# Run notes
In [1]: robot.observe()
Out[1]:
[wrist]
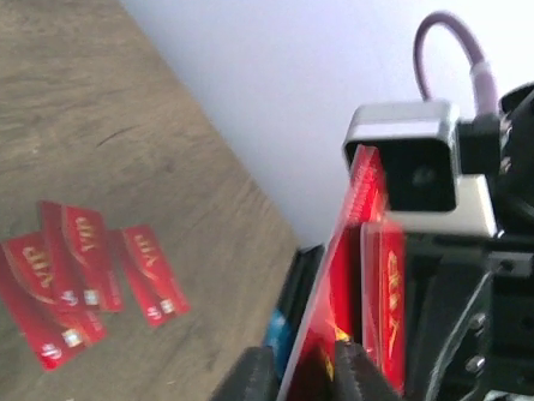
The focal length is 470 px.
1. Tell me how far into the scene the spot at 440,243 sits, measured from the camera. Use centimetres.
The camera is 21 cm from the spot at 440,243.
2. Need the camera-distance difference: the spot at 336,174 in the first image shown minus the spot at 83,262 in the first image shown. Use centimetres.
About 35 cm further away.
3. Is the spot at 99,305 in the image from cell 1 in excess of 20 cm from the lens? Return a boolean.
True
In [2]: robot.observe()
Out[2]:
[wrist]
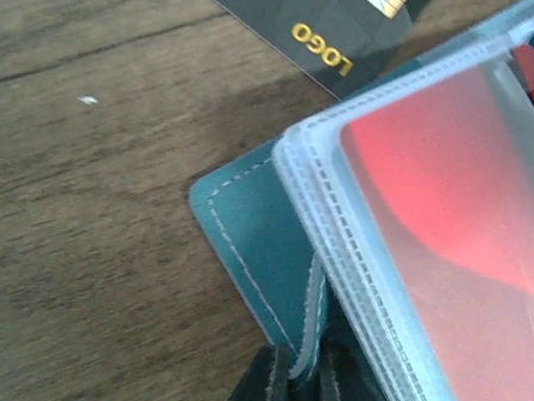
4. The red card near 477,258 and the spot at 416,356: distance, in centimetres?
About 2 cm.
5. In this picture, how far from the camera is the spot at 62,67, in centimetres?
10 cm.
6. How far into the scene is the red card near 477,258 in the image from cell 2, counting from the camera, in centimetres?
It's about 9 cm away.
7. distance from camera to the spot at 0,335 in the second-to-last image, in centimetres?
I'd say 28 cm.
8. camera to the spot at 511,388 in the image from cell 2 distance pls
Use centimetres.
The camera is 9 cm from the spot at 511,388 in the image from cell 2.
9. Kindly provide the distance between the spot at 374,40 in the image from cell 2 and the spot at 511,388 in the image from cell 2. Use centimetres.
roughly 8 cm
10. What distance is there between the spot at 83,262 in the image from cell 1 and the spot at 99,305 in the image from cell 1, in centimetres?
Looks like 3 cm.
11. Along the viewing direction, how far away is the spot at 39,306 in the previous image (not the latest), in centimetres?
Around 31 cm.
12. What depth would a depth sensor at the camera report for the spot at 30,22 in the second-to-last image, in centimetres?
Roughly 45 cm.
